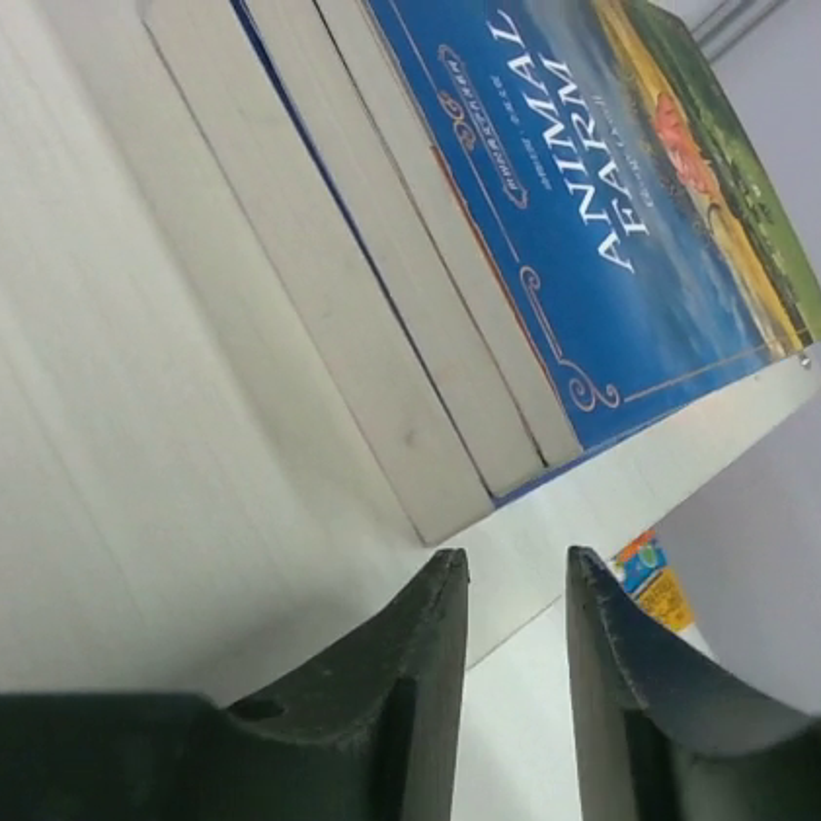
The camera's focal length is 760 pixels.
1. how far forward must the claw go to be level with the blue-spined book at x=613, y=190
10.5 centimeters
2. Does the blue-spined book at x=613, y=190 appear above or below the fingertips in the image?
above
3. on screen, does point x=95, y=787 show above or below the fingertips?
below
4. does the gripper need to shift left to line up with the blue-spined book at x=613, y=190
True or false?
false
